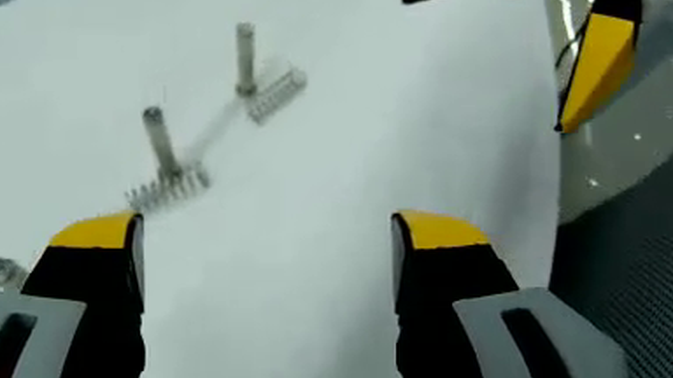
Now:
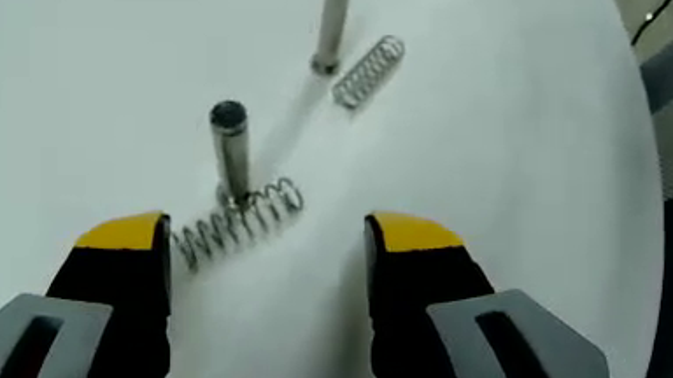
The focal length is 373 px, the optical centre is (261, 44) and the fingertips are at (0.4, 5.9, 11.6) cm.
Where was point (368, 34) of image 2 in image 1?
[282, 65]
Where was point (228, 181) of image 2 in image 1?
[162, 165]
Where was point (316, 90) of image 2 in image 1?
[235, 108]
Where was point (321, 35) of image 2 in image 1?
[239, 68]
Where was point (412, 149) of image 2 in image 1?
[300, 153]
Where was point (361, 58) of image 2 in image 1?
[273, 84]
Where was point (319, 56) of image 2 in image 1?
[240, 83]
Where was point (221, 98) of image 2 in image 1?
[151, 105]
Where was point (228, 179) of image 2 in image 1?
[162, 164]
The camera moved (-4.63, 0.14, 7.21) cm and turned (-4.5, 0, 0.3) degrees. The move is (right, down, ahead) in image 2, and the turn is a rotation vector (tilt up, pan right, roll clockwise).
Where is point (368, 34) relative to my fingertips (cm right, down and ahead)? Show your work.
Match in image 1: (282, 65)
Lens distortion: small
Corrected for the turn = (282, 65) rotated by (4.5, 0, -0.3) degrees = (282, 36)
Disparity in x = 282 − 368 = -86 px
Pixels from centre = 282 − 261 = 21 px
Depth = (focal length × move right − pixels from centre × move ahead) ÷ disparity = (373 × (-4.63) − 21 × 7.21) ÷ (-86) = (-1726.99 − 151.41) ÷ (-86) = -1878.4 ÷ (-86) = 21.8 cm
Right of the camera ≈ 6.5 cm
Down from the camera ≈ -0.6 cm
Offset = (right, down, depth) − fingertips = (6.5, -0.6, 21.8) − (0.4, 5.9, 11.6) = (6.1, -6.5, 10.2) cm
Between the fingers? no
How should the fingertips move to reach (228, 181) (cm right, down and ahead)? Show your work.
Match in image 1: (162, 165)
Lens distortion: too large to triangulate
Depth by eye ≈ 12.7 cm
Right of the camera ≈ -1.2 cm
Down from the camera ≈ 4.9 cm
Offset = (right, down, depth) − fingertips = (-1.2, 4.9, 12.7) − (0.4, 5.9, 11.6) = (-1.6, -1.0, 1.1) cm
Between the fingers? maybe
